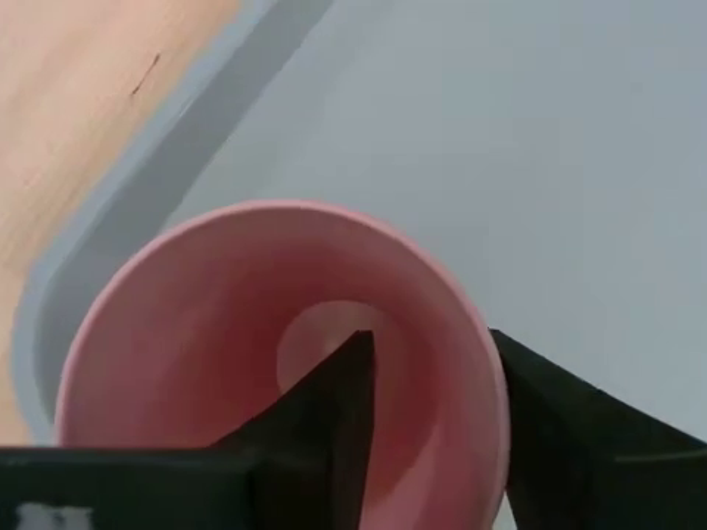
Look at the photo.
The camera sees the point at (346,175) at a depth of 8.2 inches.
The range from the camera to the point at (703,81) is 9.0 inches.
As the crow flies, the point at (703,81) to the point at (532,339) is 6.2 inches.
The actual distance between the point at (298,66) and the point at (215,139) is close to 1.9 inches.
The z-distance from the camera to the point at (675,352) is 8.4 inches.
